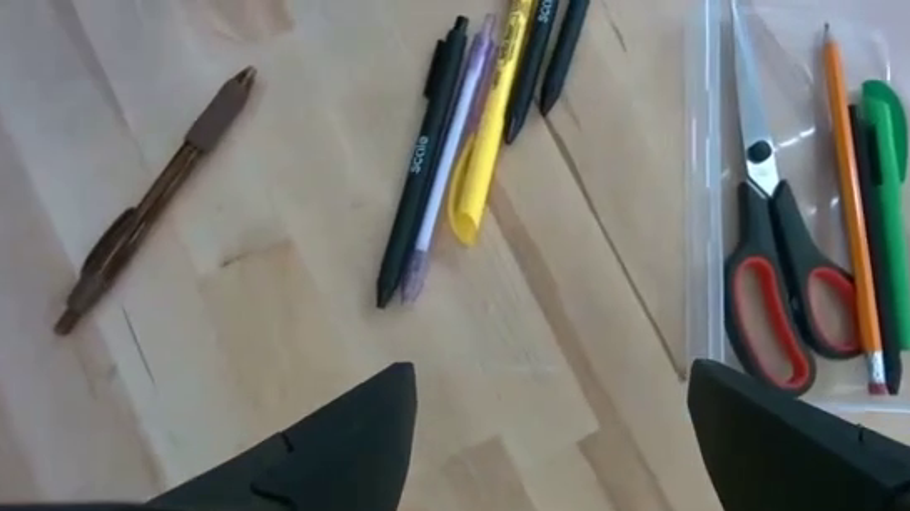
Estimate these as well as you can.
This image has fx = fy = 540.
wrist view, how much up or down to line the jaws with the orange pencil?
0.017m up
How far must I translate sideways so my jaws align with the orange pencil?
0.154m right
The green pen right of the gripper? Yes or no?
Yes
Would the hand remain short of the orange pencil following a 0.24m forward move along its axis? Yes or no?
No
Along the tool's pointing axis, how far past the tip is the green pen?
0.165m
